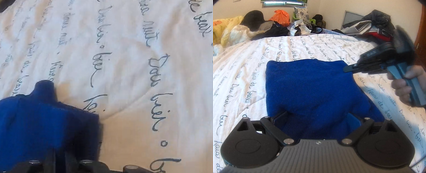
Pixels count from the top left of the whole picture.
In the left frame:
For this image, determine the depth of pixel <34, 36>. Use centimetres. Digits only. 36.1
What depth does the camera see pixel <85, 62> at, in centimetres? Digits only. 25.3
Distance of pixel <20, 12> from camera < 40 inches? yep
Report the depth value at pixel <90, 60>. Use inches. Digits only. 9.9
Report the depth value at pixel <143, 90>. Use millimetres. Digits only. 194
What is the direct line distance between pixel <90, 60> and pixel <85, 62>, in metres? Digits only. 0.007
